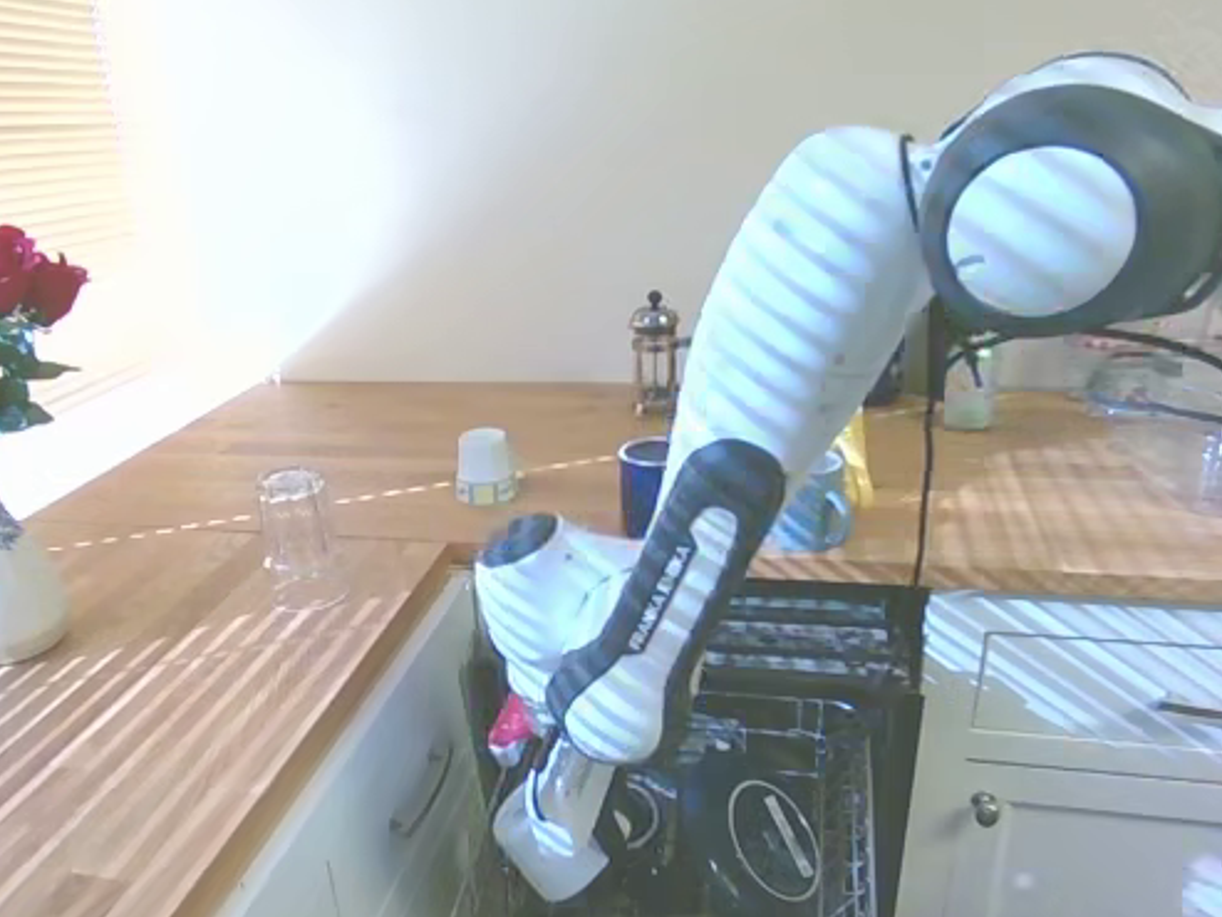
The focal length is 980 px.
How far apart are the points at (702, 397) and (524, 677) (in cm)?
27.8
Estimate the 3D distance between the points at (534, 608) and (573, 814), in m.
0.183
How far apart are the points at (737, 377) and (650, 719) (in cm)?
22.9
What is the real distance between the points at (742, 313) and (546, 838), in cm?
43.7
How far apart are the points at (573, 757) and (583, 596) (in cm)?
14.3
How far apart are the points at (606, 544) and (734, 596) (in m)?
0.151
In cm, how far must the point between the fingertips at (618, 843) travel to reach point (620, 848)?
1.3
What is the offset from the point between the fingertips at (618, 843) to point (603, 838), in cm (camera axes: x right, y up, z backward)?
-1.5, 1.0, 1.7
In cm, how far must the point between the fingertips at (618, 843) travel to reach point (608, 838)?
2.5
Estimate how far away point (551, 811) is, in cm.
76.0
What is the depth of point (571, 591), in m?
0.734
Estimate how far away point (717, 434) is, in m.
0.586
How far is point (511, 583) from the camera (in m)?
0.721
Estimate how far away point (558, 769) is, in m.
0.775
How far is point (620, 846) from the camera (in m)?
0.892
